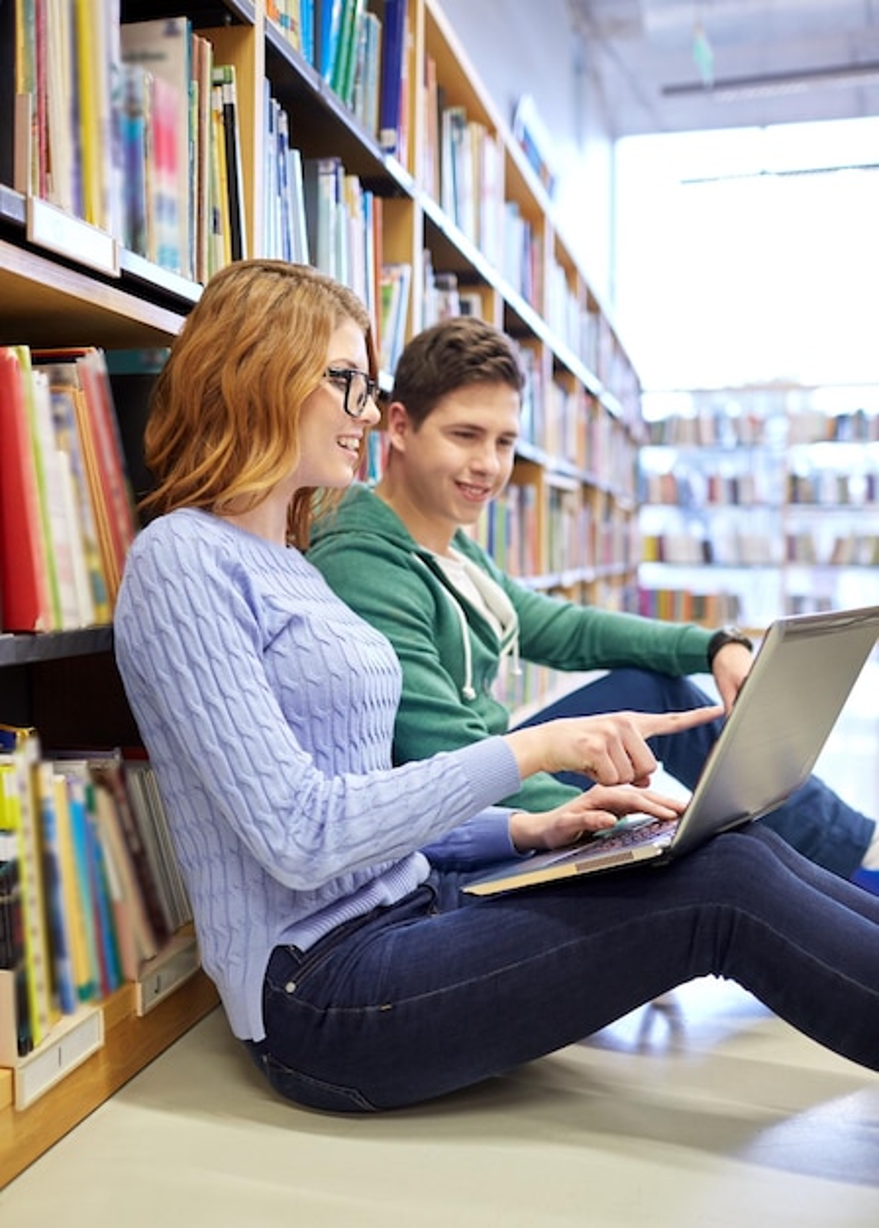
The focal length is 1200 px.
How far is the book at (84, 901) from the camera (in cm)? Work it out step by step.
Opposite edges: (70, 774), (93, 997)
Actual size ≈ 21.4 cm
Size in the image = sqrt((93 - 70)^2 + (997 - 774)^2) = 224 px
Distance = focal length * actual size / size in the image = 1200 * 21.4 / 224 = 114.6 cm
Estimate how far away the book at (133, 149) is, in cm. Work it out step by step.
Opposite edges: (133, 67), (133, 251)
Actual size ≈ 19.0 cm
Size in the image = 251 - 67 = 184 px
Distance = focal length * actual size / size in the image = 1200 * 19.0 / 184 = 123.9 cm
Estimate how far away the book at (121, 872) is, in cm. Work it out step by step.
Opposite edges: (101, 765), (139, 975)
Actual size ≈ 21.9 cm
Size in the image = sqrt((139 - 101)^2 + (975 - 765)^2) = 213 px
Distance = focal length * actual size / size in the image = 1200 * 21.9 / 213 = 123.4 cm
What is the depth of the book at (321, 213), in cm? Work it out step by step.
Opposite edges: (322, 159), (322, 273)
Actual size ≈ 17.0 cm
Size in the image = 273 - 159 = 114 px
Distance = focal length * actual size / size in the image = 1200 * 17.0 / 114 = 178.9 cm
